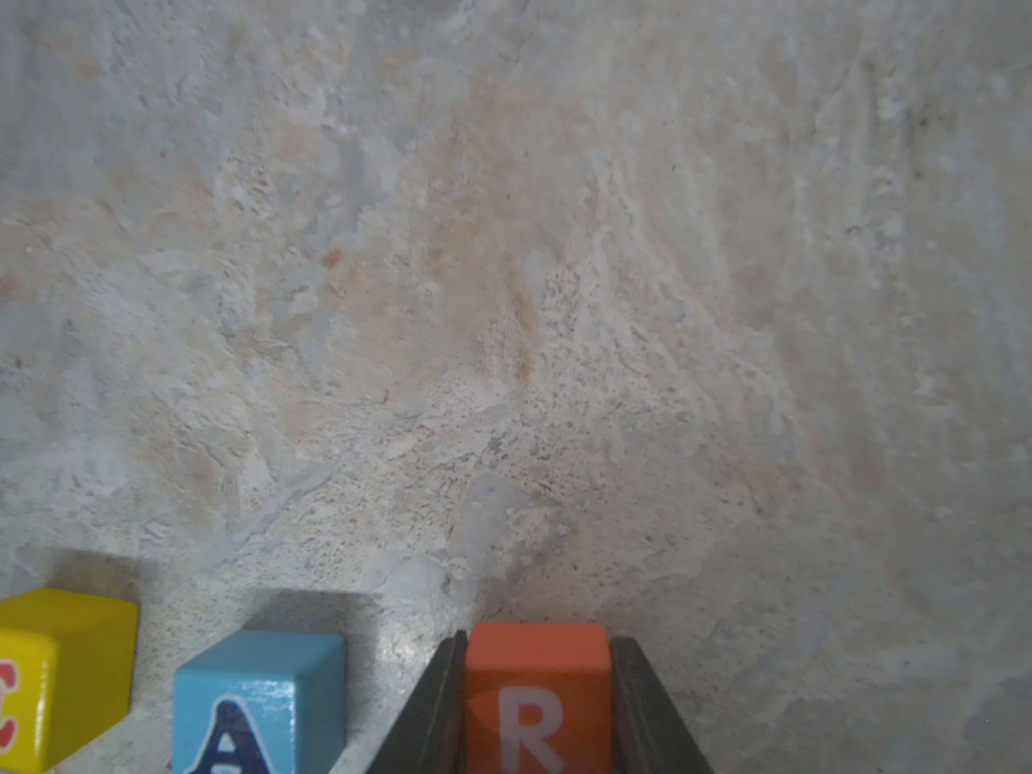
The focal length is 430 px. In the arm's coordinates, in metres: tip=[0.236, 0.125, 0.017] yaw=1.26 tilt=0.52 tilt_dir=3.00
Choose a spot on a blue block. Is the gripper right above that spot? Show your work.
Blue block: at (262, 689)
Spot straight below the gripper: (541, 657)
Gap right in the image ≈ -0.059 m
Gap up in the image ≈ -0.005 m
Image right, in the arm's axes = (cos(yaw), sin(yaw)) = (cos(1.26), sin(1.26)) = (0.306, 0.952)
Image up, in the arm's axes = (-sin(yaw), cos(yaw)) = (-0.952, 0.306)
Move = gap right * image right + gap up * image up = -0.059 * (0.306, 0.952) + (-0.005) * (-0.952, 0.306) = (-0.013, -0.058) m
New position = tip + move = (0.236, 0.125) + (-0.013, -0.058) = (0.223, 0.067) m
Length of the move = sqrt((-0.013)^2 + (-0.058)^2) = 0.059 m
Lined up (within 0.02 m)? 0.059 >= 0.02, so no
